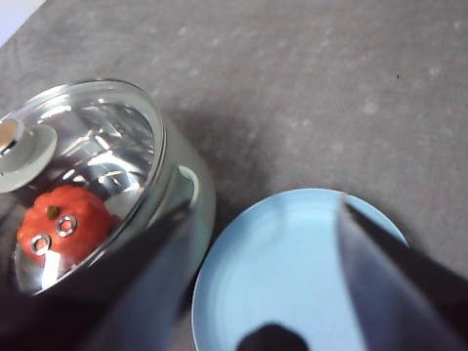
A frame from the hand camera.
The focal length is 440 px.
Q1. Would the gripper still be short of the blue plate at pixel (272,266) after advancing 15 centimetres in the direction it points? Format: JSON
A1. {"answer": true}

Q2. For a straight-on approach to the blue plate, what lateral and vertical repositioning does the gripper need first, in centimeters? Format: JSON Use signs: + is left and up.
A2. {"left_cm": -0.7, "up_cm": -20.5}

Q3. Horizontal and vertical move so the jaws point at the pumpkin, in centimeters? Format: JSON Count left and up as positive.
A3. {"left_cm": 16.8, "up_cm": -14.1}

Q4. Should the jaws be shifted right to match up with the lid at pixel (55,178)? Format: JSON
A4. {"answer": false}

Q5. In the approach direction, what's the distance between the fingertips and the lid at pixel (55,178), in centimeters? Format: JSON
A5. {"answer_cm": 31.5}

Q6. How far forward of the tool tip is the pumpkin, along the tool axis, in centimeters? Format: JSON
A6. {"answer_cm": 20.8}

